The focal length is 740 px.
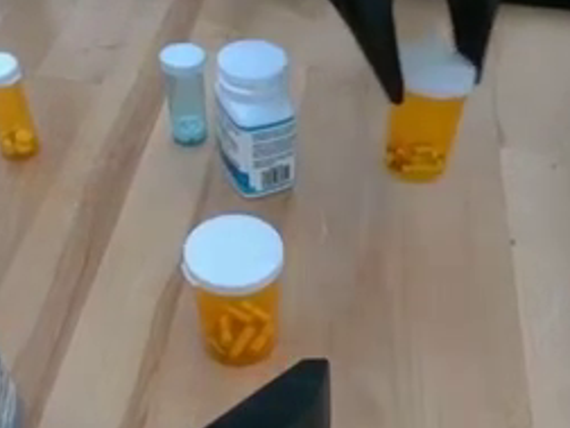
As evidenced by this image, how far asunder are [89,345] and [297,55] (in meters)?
0.293

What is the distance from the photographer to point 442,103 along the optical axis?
0.386 metres

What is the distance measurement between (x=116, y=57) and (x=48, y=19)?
0.077 m

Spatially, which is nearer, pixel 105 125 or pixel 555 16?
pixel 105 125

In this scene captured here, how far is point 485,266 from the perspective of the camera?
42.1 cm

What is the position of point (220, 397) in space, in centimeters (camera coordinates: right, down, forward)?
(-3.0, 8.9, 35.9)

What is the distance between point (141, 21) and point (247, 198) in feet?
0.730

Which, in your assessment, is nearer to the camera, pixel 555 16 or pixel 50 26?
pixel 50 26

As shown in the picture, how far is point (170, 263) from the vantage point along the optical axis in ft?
1.380

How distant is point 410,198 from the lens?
46.2cm

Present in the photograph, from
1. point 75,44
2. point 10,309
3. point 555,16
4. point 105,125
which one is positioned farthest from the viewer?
point 555,16

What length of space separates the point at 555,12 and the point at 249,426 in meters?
0.644

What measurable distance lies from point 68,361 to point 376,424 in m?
0.155

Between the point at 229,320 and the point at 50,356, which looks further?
the point at 50,356

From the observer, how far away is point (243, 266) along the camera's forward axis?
0.333m

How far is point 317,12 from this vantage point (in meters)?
0.624

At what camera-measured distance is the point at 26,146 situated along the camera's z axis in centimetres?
47.8

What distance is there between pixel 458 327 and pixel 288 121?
0.500 ft

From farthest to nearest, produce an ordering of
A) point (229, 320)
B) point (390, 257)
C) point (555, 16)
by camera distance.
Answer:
point (555, 16) > point (390, 257) > point (229, 320)

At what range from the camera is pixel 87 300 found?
40.2 centimetres

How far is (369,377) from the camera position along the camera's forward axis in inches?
14.40

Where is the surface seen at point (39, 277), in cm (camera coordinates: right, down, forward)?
(-13.0, 3.5, 41.4)

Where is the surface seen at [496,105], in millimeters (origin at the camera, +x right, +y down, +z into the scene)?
(159, -81, 535)
